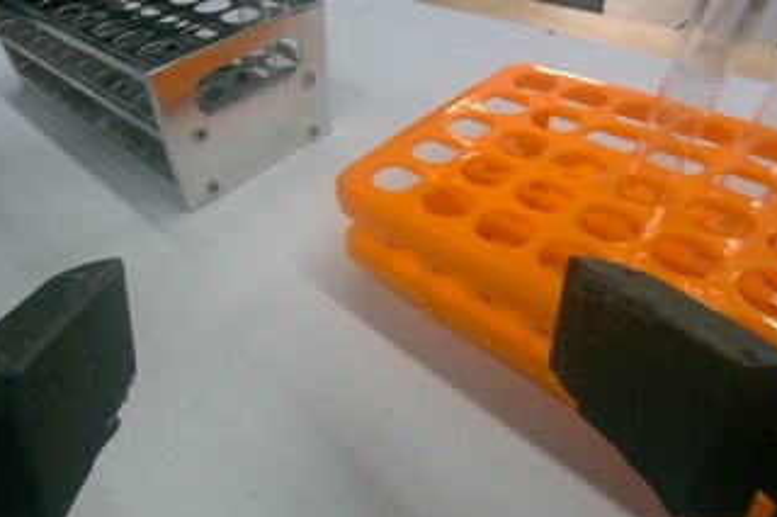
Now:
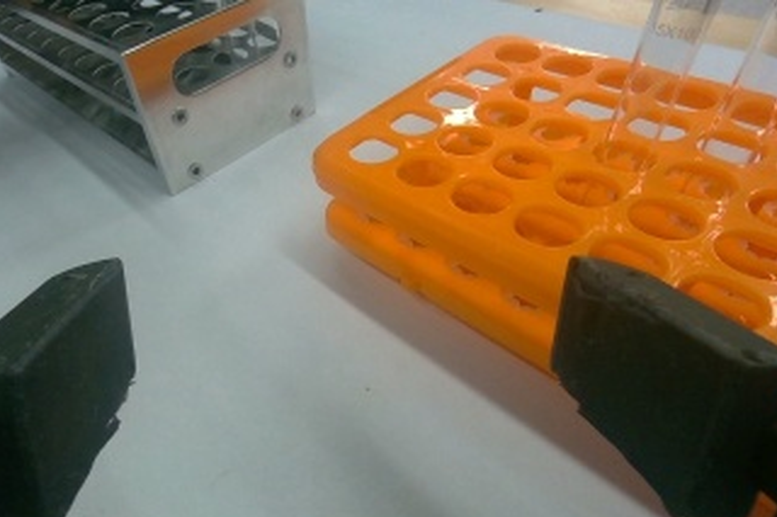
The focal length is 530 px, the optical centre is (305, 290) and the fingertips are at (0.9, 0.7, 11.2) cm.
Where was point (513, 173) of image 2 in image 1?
[534, 204]
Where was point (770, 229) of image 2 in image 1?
out of view
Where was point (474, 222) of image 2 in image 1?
[498, 253]
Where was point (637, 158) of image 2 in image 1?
[656, 192]
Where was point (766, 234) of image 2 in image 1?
out of view
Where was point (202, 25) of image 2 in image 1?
[225, 46]
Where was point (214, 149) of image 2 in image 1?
[232, 166]
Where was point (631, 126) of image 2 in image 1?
[651, 159]
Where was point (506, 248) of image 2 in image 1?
[527, 280]
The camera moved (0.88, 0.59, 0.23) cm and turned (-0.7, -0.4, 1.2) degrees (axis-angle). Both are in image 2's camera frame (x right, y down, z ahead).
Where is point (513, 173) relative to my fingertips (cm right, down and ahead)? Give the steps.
In image 1: (534, 204)
Lens distortion: small
With the camera's turn undone = (534, 204) rotated by (0.7, 0.4, -1.2) degrees = (537, 192)
Shift in x = 537 - 513 = 24 px
Pixels from centre = 537 - 305 = 232 px
Depth = (focal length * move right - pixels from centre * move ahead) / shift = (530 * 0.88 - 232 * 0.23) / 24 = (466.4 - 53.36) / 24 = 413.04 / 24 = 17.2 cm
Right of the camera = (x - centre x) * depth / focal length = (513 - 305) * 17.2 / 530 = 6.8 cm
Down from the camera = (y - centre y) * depth / focal length = (173 - 290) * 17.2 / 530 = -3.8 cm
From the fingertips = (right, down, depth) - fingertips = (6.8, -3.8, 17.2) - (0.9, 0.7, 11.2) = (5.9, -4.5, 6.0) cm
If I closed now, would that point be between the fingertips? no
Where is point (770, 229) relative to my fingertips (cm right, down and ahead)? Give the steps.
In image 1: out of view, so can't triangulate
Depth by eye: about 13.9 cm
Right of the camera: about 12.4 cm
Down from the camera: about -1.6 cm
From the fingertips = (right, down, depth) - fingertips = (12.4, -1.6, 13.9) - (0.9, 0.7, 11.2) = (11.5, -2.3, 2.7) cm
If I closed now, would that point be between the fingertips? no
